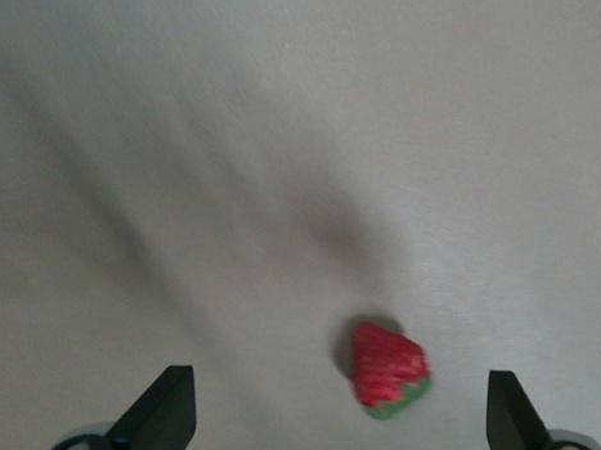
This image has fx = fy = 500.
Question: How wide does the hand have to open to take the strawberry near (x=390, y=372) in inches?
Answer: 1.1 in

